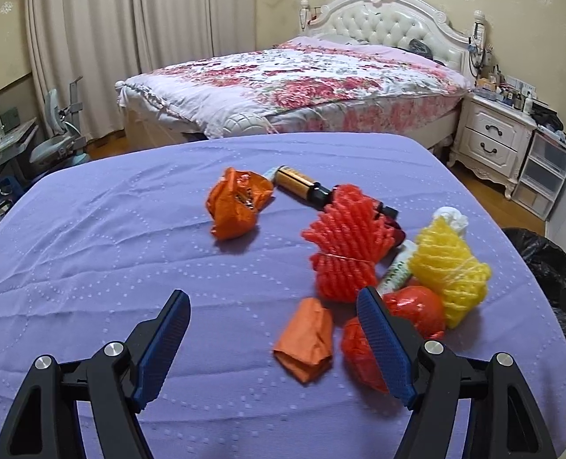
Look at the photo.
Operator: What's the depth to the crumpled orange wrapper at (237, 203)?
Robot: 0.244 metres
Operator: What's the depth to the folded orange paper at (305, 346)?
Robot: 0.158 metres
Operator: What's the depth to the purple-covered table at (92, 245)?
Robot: 0.246 metres
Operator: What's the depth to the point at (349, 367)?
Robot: 0.158 metres
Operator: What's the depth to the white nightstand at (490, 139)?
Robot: 1.280 metres
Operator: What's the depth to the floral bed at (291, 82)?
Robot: 0.724 metres
